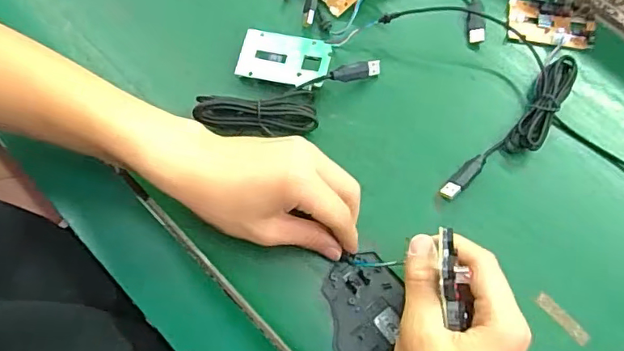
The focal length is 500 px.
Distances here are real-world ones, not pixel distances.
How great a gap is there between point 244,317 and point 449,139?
0.219 m

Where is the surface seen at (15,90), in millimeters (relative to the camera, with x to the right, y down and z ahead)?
(-193, -56, 331)

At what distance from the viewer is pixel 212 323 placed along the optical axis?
14.54 inches

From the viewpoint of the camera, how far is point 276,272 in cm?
38.1

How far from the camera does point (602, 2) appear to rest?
463mm

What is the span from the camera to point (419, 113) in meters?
0.429

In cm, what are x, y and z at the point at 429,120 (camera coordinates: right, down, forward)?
(10.2, -4.7, 42.6)

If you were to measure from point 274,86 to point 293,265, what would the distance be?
15.3cm

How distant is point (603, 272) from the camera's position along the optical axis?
15.32 inches

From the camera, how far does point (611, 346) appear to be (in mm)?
373

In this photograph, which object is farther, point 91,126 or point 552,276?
point 552,276

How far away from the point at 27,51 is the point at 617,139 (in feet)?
1.537

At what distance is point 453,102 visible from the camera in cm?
43.3

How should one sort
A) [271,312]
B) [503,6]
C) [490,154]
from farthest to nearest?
[503,6], [490,154], [271,312]

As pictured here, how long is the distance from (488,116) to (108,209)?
12.70 inches

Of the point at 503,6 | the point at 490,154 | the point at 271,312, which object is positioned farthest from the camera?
the point at 503,6

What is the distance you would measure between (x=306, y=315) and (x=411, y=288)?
105mm

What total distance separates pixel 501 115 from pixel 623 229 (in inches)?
5.24

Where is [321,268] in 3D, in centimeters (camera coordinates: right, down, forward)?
(0.7, 7.0, 37.8)

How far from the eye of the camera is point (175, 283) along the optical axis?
381mm

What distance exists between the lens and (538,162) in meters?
0.412
